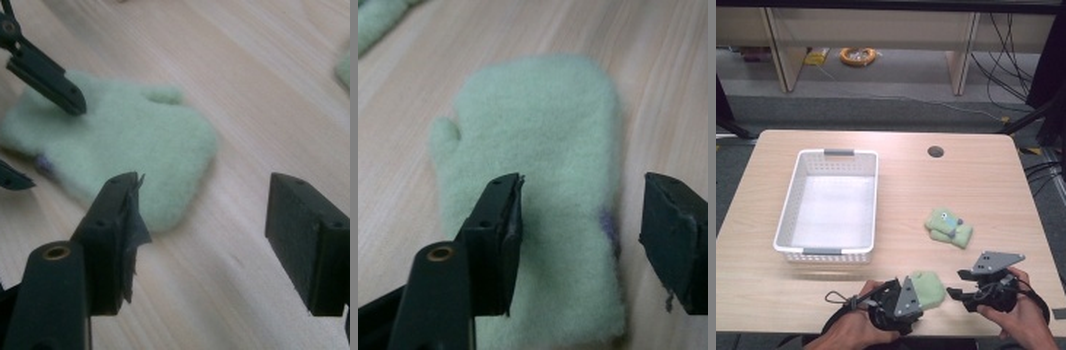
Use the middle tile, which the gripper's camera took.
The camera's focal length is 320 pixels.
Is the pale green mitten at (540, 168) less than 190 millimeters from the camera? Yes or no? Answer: Yes
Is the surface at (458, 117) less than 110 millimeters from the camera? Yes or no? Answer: No
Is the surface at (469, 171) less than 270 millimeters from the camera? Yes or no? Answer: Yes
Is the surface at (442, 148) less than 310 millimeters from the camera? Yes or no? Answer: Yes
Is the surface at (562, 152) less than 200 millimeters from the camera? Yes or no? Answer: Yes
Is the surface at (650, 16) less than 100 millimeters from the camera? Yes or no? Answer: No
